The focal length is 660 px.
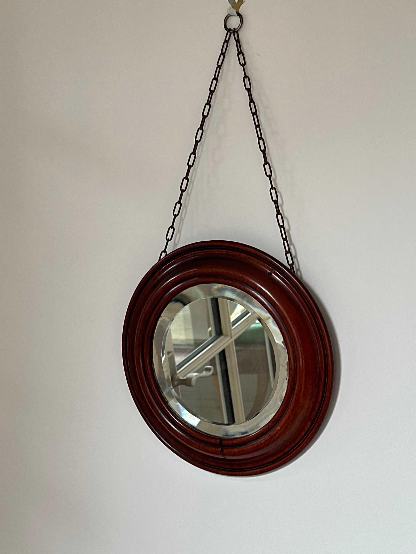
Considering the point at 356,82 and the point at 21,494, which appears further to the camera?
the point at 21,494

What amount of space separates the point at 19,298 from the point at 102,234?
0.22 meters

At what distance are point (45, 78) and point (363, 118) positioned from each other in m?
0.61

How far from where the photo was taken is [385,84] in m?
1.00

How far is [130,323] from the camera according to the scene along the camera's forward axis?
1176 millimetres

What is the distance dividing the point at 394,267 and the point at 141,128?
0.50m

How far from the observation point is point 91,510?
1.26 m

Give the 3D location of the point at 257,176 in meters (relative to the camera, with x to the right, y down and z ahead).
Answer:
(0.08, -0.17, 1.09)

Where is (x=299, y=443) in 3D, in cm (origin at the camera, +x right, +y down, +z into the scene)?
(14, 26, 106)

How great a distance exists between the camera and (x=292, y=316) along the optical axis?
1.05 m

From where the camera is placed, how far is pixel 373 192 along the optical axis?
102 cm

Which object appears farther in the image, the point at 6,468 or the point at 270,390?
the point at 6,468

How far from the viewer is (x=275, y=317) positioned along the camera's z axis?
3.49 ft

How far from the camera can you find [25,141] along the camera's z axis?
4.18 feet

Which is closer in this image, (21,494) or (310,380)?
(310,380)

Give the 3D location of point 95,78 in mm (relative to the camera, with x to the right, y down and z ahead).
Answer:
(-205, -365, 1196)

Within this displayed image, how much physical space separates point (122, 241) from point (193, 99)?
286 millimetres

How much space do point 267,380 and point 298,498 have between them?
202 mm

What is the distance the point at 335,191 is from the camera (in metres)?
1.04

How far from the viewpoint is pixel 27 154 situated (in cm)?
127

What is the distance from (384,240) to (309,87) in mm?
271
